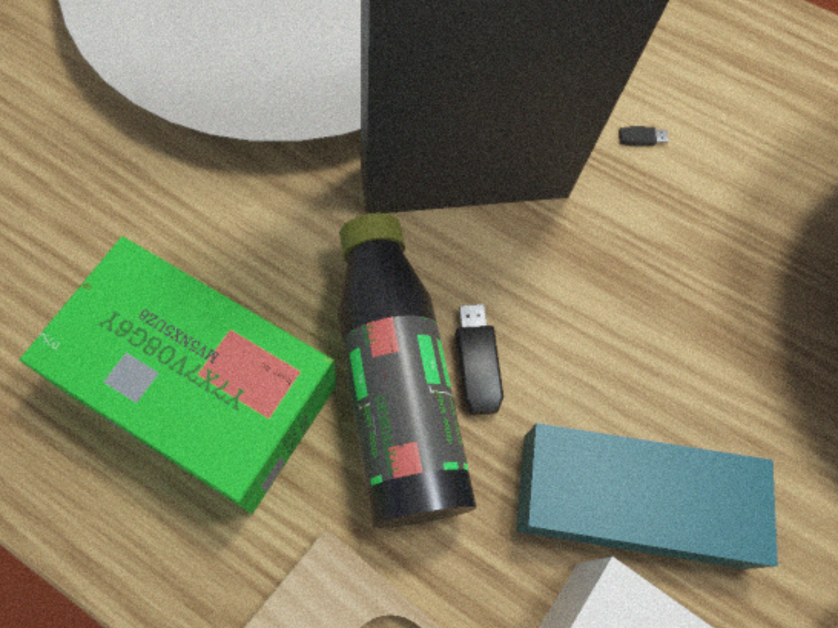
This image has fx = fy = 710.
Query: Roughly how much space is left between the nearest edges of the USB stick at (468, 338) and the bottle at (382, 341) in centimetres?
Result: approximately 1.1 cm
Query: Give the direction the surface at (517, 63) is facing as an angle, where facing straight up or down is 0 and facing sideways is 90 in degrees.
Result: approximately 90°
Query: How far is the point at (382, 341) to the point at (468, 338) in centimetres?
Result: approximately 5.6 cm
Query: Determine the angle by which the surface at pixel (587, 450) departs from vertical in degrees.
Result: approximately 90°
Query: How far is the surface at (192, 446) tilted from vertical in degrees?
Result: approximately 90°
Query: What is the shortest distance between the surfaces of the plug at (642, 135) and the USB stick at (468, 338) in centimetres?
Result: approximately 12.7 cm
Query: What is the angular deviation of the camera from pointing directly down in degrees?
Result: approximately 23°
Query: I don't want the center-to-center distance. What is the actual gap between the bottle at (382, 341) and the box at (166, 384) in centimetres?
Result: approximately 0.5 cm
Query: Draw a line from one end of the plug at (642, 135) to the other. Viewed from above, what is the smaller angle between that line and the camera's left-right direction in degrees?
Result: approximately 1°
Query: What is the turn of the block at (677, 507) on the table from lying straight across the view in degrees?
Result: approximately 7°
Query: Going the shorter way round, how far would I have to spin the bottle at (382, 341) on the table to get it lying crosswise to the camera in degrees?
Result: approximately 79°
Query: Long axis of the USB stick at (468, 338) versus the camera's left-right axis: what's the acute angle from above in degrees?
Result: approximately 85°
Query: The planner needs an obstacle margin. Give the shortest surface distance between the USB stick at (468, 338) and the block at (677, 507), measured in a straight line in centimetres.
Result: approximately 1.6 cm
